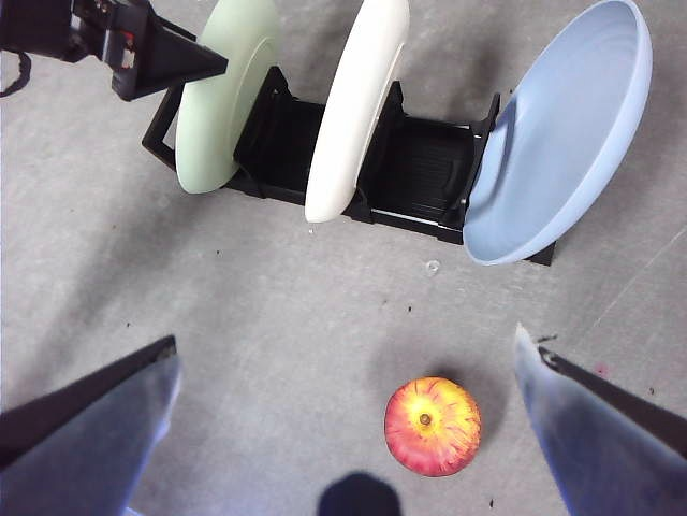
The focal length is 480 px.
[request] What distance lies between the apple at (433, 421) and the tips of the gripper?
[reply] 4.9 centimeters in a straight line.
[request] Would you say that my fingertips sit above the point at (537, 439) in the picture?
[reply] Yes.
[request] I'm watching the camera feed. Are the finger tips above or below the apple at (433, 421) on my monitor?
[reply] In the picture, the finger tips are above the apple at (433, 421).
